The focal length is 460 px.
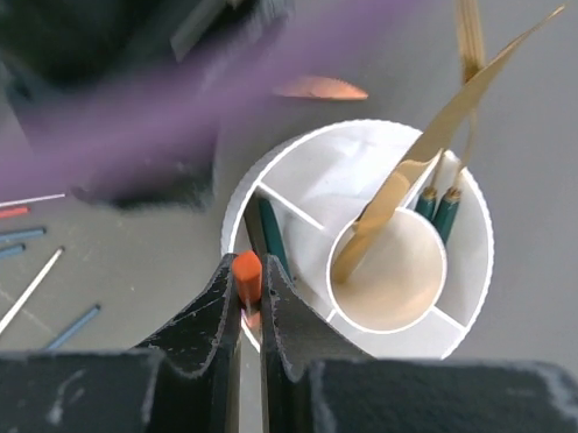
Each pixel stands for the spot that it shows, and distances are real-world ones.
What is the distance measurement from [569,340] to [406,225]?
260mm

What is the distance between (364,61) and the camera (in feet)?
1.092

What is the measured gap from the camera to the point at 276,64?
0.318 meters

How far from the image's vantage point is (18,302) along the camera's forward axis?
293 mm

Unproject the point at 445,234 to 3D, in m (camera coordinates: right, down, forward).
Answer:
(0.091, 0.010, 0.273)

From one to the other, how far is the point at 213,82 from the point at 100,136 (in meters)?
0.041

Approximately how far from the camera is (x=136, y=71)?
0.135 meters

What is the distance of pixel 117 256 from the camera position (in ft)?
1.009

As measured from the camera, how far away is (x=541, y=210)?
0.380 metres

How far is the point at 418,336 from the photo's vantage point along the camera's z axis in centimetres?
26.1

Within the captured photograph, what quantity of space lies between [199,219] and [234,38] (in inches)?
7.35

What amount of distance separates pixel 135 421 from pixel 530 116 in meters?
0.405

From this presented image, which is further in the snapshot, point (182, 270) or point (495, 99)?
point (495, 99)

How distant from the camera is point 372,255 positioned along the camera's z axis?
251mm

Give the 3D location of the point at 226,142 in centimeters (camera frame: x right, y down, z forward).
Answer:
(-4.4, -5.2, 31.7)

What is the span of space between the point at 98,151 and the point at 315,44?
219mm

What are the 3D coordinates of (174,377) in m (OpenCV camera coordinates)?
(-0.008, 0.012, 0.034)

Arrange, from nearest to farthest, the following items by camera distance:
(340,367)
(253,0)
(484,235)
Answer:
(340,367)
(253,0)
(484,235)

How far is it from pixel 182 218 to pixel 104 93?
182 mm

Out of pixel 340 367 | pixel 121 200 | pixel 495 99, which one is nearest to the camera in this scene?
pixel 340 367

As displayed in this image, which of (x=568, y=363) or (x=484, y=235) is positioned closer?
(x=484, y=235)

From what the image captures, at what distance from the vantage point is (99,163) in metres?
0.148

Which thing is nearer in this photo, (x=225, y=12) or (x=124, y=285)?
(x=225, y=12)
